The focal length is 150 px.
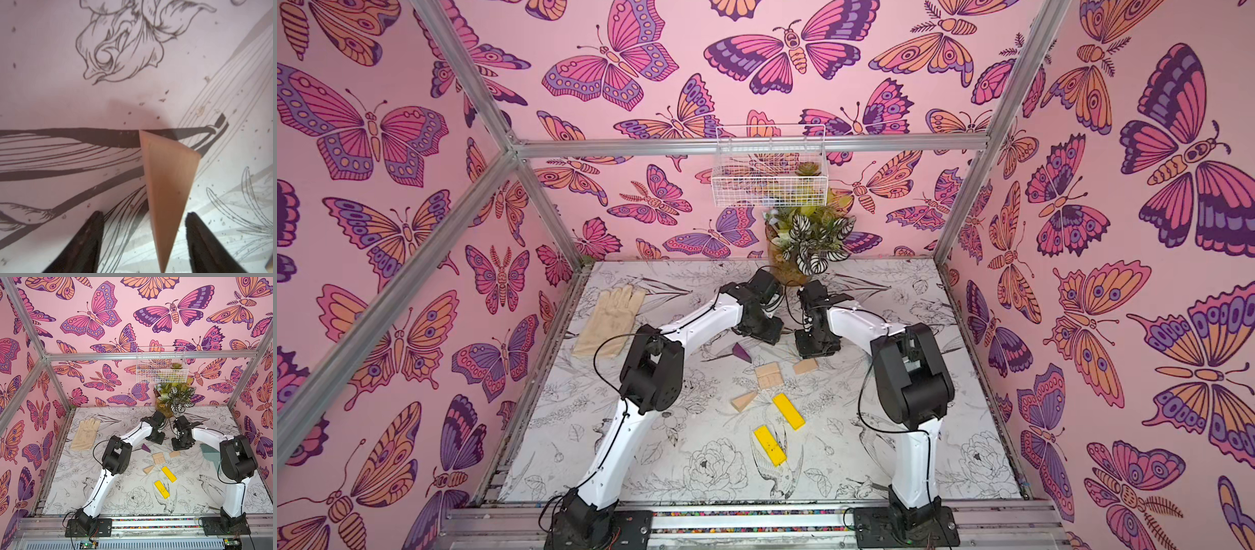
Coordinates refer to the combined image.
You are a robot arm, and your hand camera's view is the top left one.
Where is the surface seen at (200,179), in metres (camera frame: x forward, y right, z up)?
(0.100, 0.043, -0.027)

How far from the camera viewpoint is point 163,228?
72 mm

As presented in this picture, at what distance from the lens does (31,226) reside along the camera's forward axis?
3.84 inches

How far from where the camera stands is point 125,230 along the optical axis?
0.102 meters

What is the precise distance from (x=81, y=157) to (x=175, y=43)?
3.32 inches

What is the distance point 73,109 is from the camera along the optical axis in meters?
0.090

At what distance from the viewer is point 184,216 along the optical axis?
4.04 inches

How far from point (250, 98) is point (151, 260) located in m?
0.122

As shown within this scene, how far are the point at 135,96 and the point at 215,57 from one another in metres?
0.054

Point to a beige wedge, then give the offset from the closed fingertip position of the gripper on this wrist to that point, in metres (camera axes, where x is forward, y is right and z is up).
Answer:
(167, 188), offset (-0.027, 0.008, 0.027)

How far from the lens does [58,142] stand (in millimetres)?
92

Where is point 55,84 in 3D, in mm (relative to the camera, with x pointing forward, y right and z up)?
(87, -44, 27)

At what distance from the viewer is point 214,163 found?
0.326 ft

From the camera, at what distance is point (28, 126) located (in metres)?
0.090

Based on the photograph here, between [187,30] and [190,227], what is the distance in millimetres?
107

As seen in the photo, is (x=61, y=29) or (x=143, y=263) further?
(x=143, y=263)
